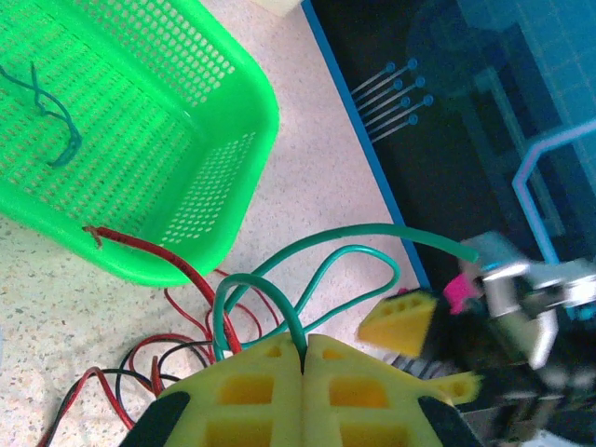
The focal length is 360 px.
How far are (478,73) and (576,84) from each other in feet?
0.46

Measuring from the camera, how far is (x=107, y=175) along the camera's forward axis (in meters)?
0.33

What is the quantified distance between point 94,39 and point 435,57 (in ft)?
1.77

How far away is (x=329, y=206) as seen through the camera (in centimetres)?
55.9

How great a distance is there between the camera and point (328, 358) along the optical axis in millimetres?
79

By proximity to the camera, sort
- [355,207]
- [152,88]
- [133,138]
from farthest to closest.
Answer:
[355,207]
[152,88]
[133,138]

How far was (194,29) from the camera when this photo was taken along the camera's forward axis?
13.85 inches

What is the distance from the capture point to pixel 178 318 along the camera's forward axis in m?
0.34

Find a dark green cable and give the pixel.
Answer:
(320,270)

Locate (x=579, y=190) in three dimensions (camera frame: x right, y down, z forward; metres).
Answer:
(0.436, -0.050, 0.555)

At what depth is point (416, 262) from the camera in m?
0.71

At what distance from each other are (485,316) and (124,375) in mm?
278

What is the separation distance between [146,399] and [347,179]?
1.471 ft

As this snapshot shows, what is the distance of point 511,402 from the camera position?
20.6 cm

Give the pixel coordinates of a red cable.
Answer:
[149,250]

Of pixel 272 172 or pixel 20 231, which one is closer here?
pixel 20 231

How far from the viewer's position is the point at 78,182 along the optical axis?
1.010 feet

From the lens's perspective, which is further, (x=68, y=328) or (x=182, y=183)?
(x=182, y=183)

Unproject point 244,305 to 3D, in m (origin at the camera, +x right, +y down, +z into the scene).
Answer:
(-0.058, 0.090, 0.393)
